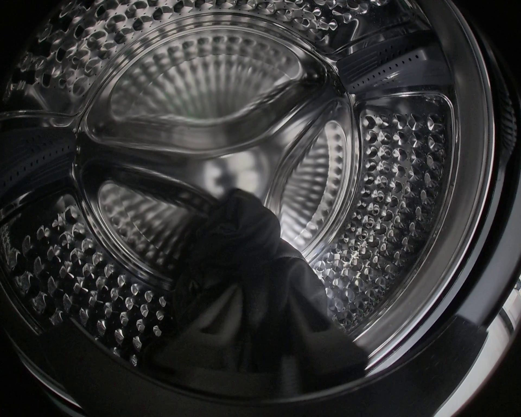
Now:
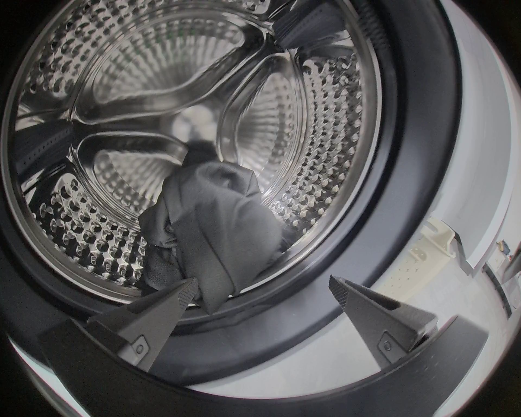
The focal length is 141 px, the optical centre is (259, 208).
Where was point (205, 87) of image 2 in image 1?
[255, 126]
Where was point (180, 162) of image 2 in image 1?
[207, 220]
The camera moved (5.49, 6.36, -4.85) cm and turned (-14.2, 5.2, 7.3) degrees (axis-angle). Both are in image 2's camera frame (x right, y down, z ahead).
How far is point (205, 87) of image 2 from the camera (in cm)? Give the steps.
Same point in image 1: (255, 126)
Lens distortion: too large to triangulate
Depth ≈ 17.5 cm
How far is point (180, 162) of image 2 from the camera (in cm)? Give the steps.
Same point in image 1: (207, 220)
Lens distortion: too large to triangulate
Depth ≈ 22.4 cm
